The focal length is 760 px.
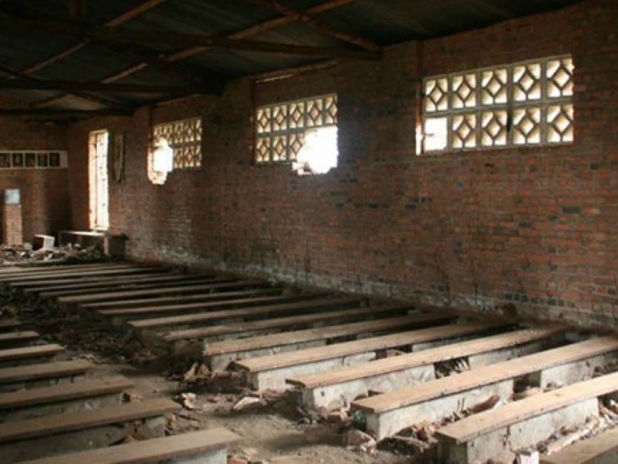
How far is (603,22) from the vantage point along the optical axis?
610cm

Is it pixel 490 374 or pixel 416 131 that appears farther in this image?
pixel 416 131

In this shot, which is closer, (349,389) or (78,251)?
(349,389)

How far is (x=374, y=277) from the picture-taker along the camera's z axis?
823cm

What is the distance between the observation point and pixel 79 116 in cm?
1526

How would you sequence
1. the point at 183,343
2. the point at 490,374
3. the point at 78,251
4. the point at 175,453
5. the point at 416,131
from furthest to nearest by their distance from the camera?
the point at 78,251 > the point at 416,131 > the point at 183,343 > the point at 490,374 > the point at 175,453

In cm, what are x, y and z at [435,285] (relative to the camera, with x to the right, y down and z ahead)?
(125, 53, 754)

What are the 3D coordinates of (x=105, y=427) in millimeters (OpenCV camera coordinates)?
(-1064, 1025, 3917)

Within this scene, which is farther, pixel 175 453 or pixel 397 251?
pixel 397 251

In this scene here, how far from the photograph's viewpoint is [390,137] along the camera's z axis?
26.2ft

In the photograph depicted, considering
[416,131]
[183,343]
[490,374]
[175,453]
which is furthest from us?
[416,131]

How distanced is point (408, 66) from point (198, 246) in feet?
16.6

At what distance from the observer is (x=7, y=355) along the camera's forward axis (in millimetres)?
5392

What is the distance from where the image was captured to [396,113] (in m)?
7.90

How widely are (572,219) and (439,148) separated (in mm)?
1626

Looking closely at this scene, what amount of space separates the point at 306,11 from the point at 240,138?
10.6 ft

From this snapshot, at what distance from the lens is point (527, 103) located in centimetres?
666

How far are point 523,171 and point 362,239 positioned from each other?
2.19 meters

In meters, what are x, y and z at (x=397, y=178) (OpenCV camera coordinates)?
(0.92, -0.56, 7.93)

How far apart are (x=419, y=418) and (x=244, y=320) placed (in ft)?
10.4

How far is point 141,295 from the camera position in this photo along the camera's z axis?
28.2 feet

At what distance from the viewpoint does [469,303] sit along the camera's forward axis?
7240 mm

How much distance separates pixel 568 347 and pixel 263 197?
5145mm
